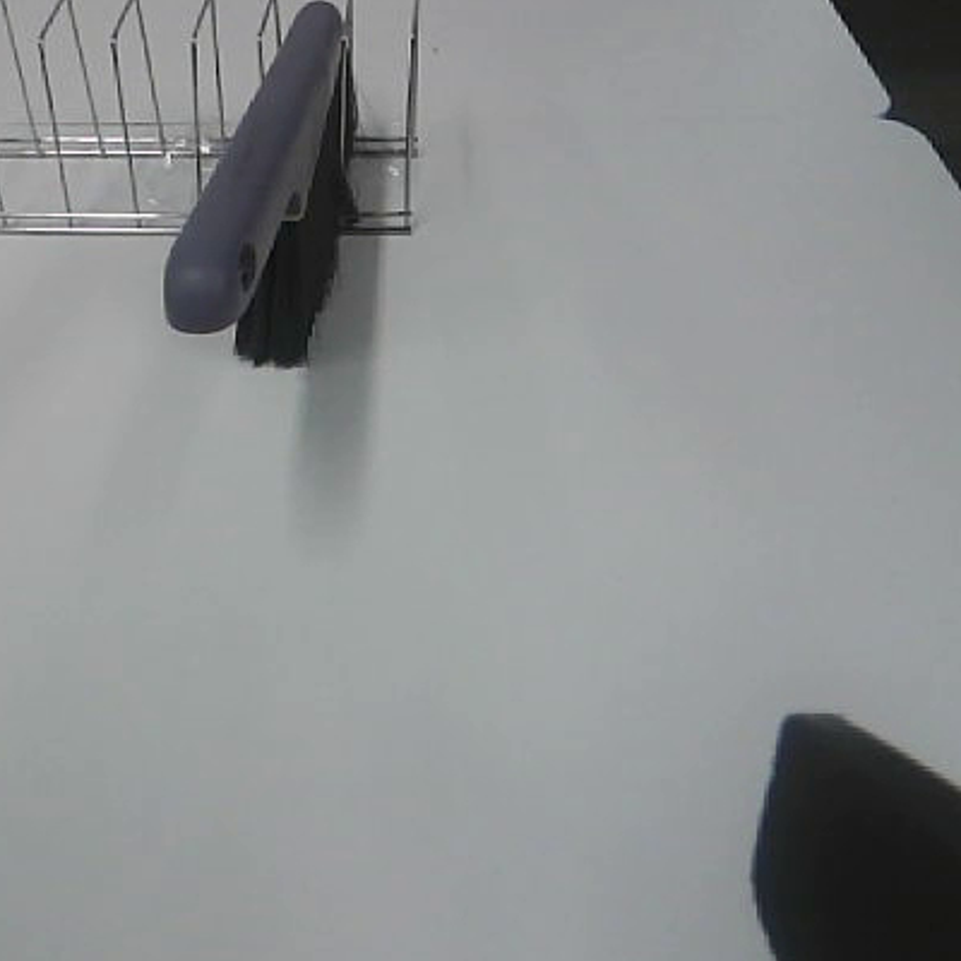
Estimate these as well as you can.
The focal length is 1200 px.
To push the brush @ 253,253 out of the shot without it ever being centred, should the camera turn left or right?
right
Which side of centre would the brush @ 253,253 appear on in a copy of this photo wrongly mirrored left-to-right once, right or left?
right
